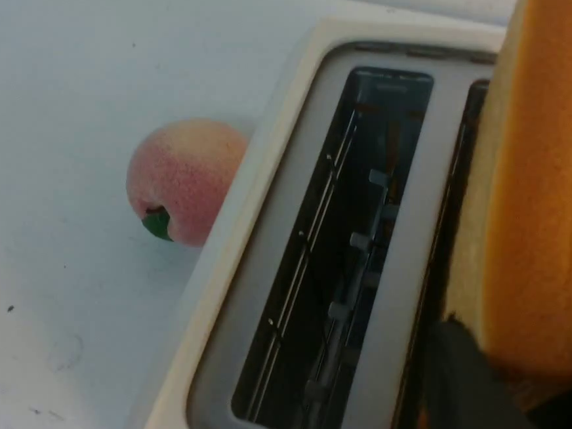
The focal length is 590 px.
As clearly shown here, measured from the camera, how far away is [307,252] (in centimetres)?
20.2

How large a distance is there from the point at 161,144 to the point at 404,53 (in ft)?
0.549

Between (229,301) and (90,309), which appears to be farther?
(90,309)

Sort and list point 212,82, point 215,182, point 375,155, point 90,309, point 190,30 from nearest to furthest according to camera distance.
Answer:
1. point 375,155
2. point 215,182
3. point 90,309
4. point 212,82
5. point 190,30

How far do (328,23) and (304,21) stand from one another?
260 mm

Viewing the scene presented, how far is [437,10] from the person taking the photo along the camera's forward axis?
481mm

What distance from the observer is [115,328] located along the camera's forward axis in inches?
14.21

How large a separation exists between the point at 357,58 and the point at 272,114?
4.1cm

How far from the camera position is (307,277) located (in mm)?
203

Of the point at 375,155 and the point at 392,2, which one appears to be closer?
the point at 375,155

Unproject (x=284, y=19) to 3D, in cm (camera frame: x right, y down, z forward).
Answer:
(-0.1, -16.0, 48.9)

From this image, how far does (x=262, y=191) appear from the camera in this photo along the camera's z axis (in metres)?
0.201

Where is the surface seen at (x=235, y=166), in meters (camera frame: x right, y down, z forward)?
(-0.030, -0.028, 0.346)

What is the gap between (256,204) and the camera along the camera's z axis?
198mm

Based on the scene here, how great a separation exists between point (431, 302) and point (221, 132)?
0.212 m

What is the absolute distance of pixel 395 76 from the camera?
0.727 ft

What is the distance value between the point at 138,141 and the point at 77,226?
0.259 ft

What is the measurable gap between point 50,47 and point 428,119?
411 millimetres

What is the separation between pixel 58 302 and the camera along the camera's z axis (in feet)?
1.236

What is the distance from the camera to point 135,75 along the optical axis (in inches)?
18.83

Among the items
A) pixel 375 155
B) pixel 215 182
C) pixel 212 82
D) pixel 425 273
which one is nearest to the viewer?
pixel 425 273

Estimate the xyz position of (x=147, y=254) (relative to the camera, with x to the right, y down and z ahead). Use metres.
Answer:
(-0.091, 0.026, 0.386)

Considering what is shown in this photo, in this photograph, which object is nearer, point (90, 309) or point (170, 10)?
point (90, 309)
